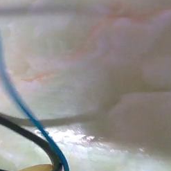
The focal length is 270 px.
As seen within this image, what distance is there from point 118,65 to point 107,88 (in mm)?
10

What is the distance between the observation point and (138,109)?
0.103 m

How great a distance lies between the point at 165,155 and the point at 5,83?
0.074m

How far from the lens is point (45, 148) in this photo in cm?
12.4

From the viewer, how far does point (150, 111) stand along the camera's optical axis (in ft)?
0.332

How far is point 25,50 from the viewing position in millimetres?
114

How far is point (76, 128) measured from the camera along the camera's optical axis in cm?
11.5

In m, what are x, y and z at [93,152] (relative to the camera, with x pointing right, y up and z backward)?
(0.004, -0.028, -0.115)

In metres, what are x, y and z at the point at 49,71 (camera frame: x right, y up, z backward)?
(-0.015, 0.006, -0.112)

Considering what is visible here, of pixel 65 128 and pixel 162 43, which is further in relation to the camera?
pixel 65 128

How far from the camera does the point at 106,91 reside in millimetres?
106

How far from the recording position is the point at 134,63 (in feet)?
0.323

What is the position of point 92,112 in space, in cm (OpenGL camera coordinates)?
(0.3, -1.1, -11.0)

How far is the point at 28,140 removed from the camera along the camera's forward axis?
12.6 centimetres

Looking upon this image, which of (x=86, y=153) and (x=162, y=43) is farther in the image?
(x=86, y=153)

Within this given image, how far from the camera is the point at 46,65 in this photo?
4.41 inches

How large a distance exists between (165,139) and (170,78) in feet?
0.080

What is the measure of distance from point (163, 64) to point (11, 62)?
0.064 meters

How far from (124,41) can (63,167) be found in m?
0.063

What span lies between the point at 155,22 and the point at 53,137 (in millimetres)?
65
